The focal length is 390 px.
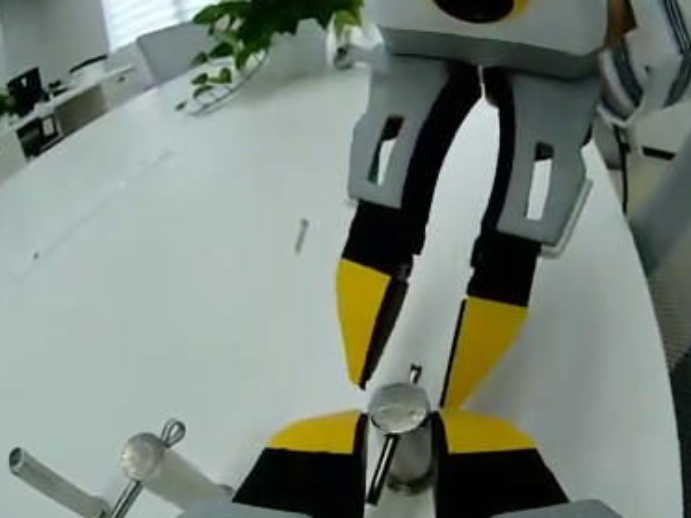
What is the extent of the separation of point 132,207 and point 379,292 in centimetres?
37.8

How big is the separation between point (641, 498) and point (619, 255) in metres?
0.181

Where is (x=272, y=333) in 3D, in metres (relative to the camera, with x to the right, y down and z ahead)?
(-0.045, 0.045, 0.234)

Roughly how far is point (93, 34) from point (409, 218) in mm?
4650

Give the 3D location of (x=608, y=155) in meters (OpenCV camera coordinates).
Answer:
(0.795, -0.315, 0.973)

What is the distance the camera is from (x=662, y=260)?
0.780ft

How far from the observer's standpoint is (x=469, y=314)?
0.125m

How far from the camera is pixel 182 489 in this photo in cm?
11.7

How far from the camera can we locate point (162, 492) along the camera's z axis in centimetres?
11.1

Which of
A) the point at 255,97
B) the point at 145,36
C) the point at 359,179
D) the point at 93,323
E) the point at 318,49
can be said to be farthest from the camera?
the point at 145,36

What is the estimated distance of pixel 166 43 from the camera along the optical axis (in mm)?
1141

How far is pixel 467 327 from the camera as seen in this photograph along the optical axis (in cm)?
12.5

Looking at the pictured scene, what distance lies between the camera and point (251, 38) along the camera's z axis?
0.687 m

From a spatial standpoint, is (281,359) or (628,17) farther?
(281,359)

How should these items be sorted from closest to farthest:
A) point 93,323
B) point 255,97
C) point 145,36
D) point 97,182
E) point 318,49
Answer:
1. point 93,323
2. point 97,182
3. point 255,97
4. point 318,49
5. point 145,36

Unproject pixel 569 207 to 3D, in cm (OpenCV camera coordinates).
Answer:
(7.3, -1.7, 11.3)

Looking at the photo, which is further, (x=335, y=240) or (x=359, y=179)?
(x=335, y=240)

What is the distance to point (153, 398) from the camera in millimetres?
204

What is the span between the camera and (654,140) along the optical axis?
176.6 centimetres

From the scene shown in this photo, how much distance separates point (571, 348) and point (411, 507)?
0.123m

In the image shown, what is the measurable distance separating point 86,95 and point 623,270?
11.181 feet

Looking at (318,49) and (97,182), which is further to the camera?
(318,49)

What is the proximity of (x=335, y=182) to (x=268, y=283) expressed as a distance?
14.0 cm
